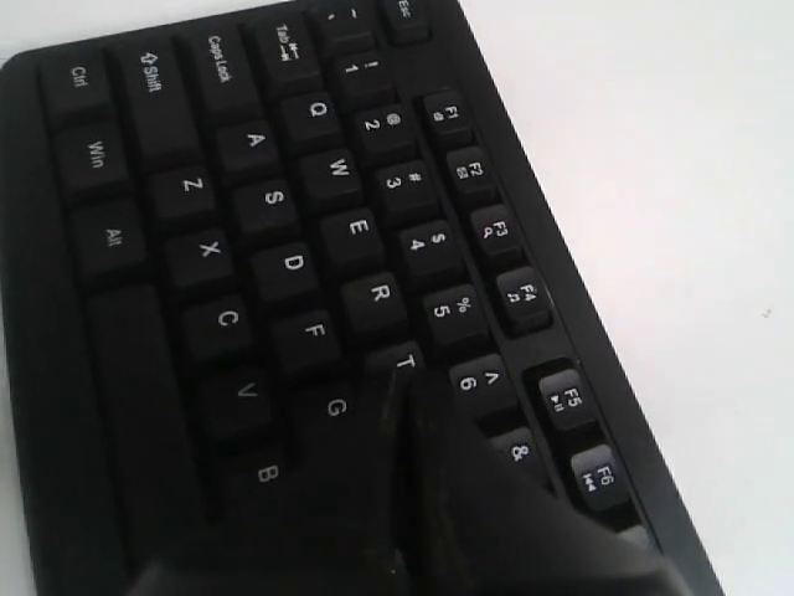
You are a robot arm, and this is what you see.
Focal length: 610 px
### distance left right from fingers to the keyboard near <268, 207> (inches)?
left by 1.3 in

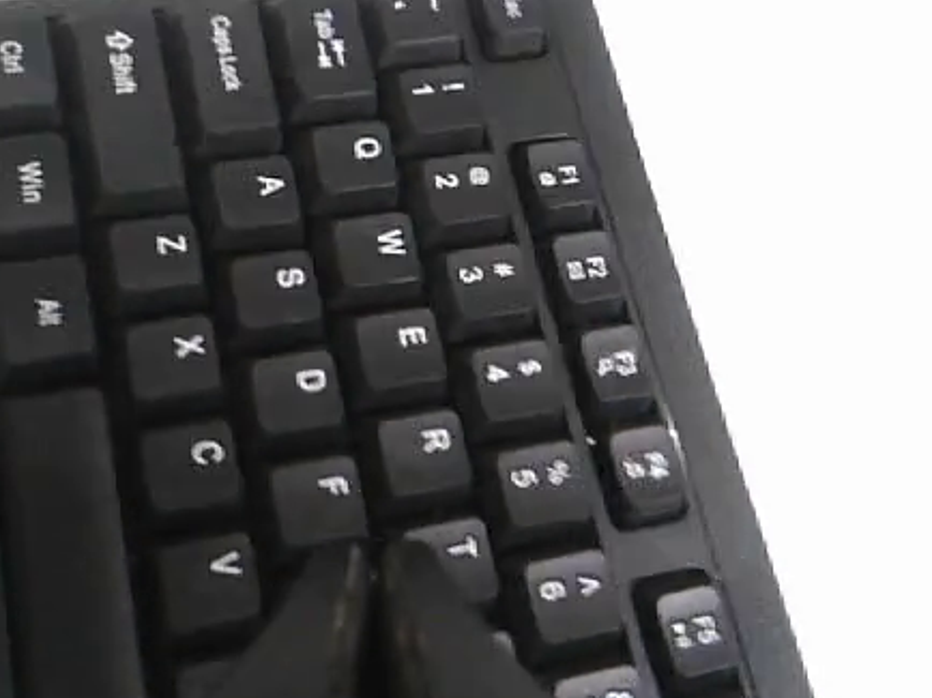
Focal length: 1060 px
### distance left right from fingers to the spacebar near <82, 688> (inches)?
left by 1.7 in

